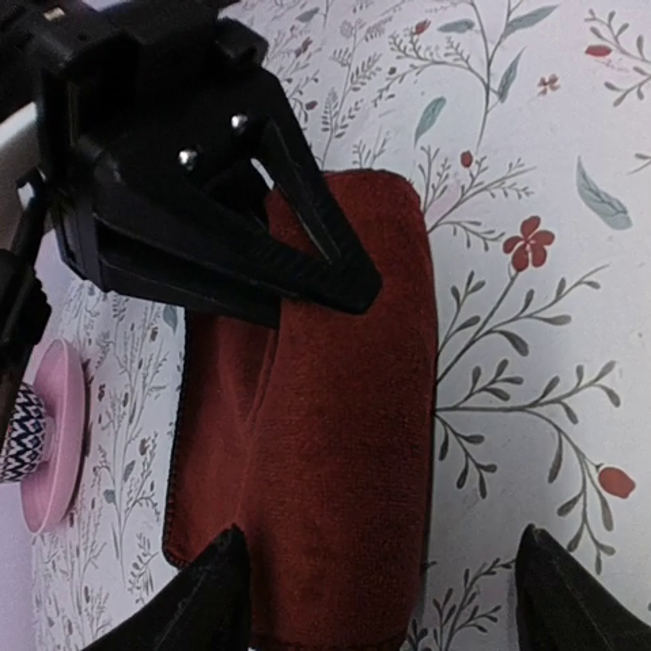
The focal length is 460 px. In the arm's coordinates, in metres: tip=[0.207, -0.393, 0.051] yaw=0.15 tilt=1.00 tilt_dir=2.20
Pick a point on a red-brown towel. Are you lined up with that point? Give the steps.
Red-brown towel: pixel (347, 450)
Where the gripper would land if lowered vertically: (470, 538)
Error right in the image ≈ -0.013 m
Error up in the image ≈ 0.024 m
Image right, in the arm's axes = (cos(yaw), sin(yaw)) = (cos(0.15), sin(0.15)) = (0.989, 0.149)
Image up, in the arm's axes = (-sin(yaw), cos(yaw)) = (-0.149, 0.989)
Move = error right × image right + error up × image up = -0.013 × (0.989, 0.149) + 0.024 × (-0.149, 0.989) = (-0.016, 0.022) m
Target = tip + move = (0.207, -0.393) + (-0.016, 0.022) = (0.191, -0.371) m
Length of the move = √((-0.016)² + 0.022²) = 0.027 m
Lined up (within 0.02 m)? 0.027 ≥ 0.02, so no
